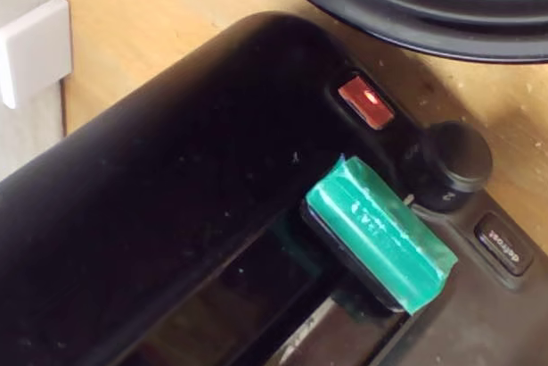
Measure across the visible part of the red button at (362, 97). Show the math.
True size ≈ 2.3 cm
Endpoints: (347, 82), (387, 123)
Apparent size = √((387 − 347)² + (123 − 82)²) = 57 px
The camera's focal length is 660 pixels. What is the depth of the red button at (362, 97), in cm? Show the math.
Depth = focal length × true size / apparent size = 660 × 2.3 / 57 = 26.6 cm
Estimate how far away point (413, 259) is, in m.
0.215
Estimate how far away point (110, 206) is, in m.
0.214
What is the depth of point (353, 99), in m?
0.260
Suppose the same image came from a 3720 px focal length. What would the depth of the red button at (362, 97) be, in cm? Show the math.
Depth = focal length × true size / apparent size = 3720 × 2.3 / 57 = 150.1 cm
